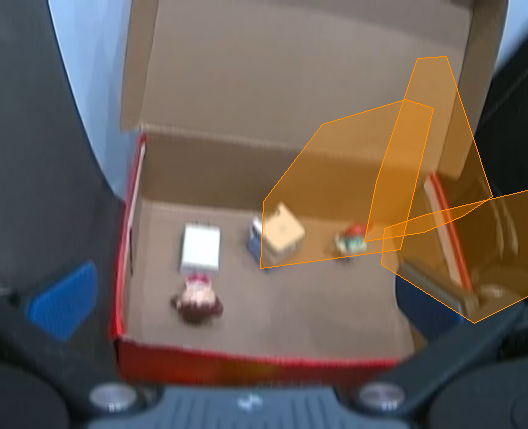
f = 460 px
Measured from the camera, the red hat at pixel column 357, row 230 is 48 cm away.
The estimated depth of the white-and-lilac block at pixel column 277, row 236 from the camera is 46 cm.
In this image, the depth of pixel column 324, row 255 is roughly 52 cm.
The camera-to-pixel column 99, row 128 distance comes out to 53 cm.
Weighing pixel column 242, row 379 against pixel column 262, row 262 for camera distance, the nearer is pixel column 242, row 379.
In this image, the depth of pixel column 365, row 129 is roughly 45 cm.
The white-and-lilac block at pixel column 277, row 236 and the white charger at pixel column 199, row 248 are 8 cm apart.
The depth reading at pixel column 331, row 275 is 51 cm.
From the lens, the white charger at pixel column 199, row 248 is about 46 cm away.
